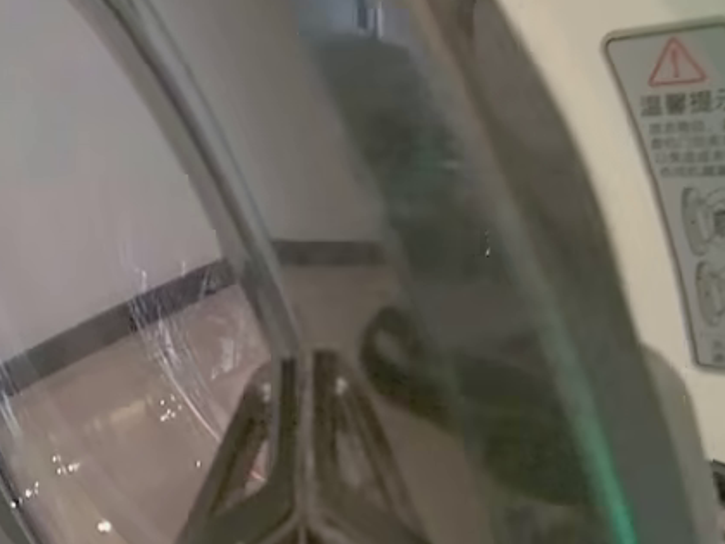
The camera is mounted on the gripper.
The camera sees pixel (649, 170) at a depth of 188 mm.
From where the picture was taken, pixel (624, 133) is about 188 mm away.
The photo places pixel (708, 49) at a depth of 166 mm.
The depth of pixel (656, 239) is 194 mm.
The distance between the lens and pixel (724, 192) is 180 mm.
